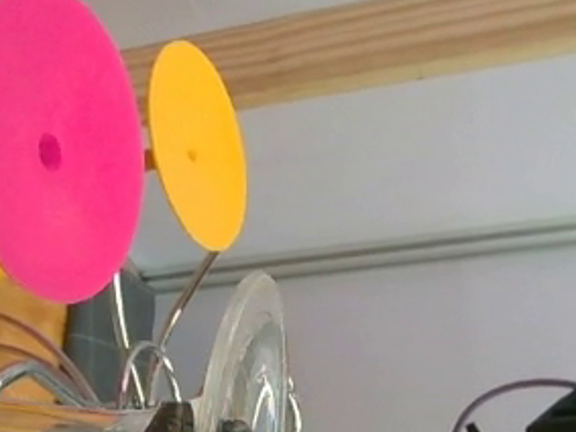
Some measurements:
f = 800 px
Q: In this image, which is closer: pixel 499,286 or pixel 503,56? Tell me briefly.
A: Pixel 503,56, it seems.
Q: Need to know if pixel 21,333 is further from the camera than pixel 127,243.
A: Yes.
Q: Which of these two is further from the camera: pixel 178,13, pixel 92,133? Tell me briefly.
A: Pixel 178,13, I'd say.
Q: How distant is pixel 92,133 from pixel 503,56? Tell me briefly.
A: Around 27.9 cm, point to point.
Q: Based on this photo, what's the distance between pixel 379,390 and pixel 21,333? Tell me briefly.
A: About 44.8 cm.
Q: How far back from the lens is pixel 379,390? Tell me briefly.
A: Looks like 98.0 cm.
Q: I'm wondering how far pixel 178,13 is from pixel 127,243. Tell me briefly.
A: I get 49.8 cm.
